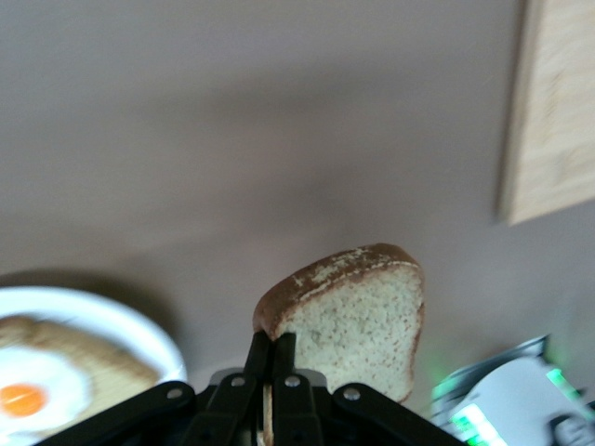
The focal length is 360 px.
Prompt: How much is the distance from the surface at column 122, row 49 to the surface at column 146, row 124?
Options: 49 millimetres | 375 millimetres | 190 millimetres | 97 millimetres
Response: 49 millimetres

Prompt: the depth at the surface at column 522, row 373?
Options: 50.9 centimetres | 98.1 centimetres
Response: 50.9 centimetres

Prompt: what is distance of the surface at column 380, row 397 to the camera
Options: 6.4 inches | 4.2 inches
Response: 4.2 inches

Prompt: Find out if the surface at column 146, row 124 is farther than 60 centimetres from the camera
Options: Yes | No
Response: No

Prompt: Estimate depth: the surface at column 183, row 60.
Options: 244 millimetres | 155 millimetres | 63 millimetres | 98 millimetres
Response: 244 millimetres

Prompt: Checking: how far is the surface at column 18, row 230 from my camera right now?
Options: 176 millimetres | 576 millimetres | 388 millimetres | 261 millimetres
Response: 261 millimetres

